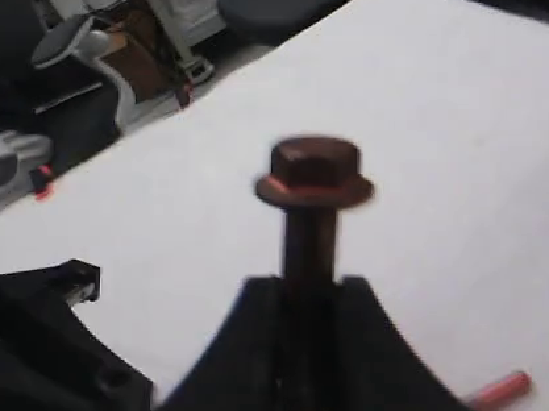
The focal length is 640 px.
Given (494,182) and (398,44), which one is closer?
(494,182)

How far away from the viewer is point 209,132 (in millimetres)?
631

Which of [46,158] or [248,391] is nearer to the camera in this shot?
[248,391]

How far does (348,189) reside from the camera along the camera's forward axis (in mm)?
96

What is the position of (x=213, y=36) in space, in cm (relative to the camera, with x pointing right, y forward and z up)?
(-22.9, 239.2, 63.5)

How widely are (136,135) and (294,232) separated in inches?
24.28

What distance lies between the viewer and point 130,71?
221.8 centimetres

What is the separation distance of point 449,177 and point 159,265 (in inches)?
9.13

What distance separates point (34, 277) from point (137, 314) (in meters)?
0.225

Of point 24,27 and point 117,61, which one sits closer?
point 24,27

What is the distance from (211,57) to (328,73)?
1862 mm

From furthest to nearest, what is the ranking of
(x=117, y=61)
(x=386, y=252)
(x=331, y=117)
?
(x=117, y=61) → (x=331, y=117) → (x=386, y=252)

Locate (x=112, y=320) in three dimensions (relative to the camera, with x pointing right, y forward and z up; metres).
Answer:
(-0.118, 0.492, -0.083)

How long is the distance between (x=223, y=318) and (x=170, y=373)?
0.047m

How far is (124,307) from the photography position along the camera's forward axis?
1.632 ft

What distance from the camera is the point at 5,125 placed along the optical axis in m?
1.343

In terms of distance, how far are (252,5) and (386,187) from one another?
117.8 centimetres

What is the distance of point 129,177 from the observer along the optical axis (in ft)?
2.074

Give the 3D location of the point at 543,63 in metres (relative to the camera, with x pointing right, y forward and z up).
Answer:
(0.210, 0.490, 0.110)

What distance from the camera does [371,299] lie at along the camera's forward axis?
0.106 metres

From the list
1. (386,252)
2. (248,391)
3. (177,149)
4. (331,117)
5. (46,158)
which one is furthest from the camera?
(46,158)

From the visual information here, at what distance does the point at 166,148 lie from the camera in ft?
2.117

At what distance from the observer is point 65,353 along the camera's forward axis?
246 millimetres
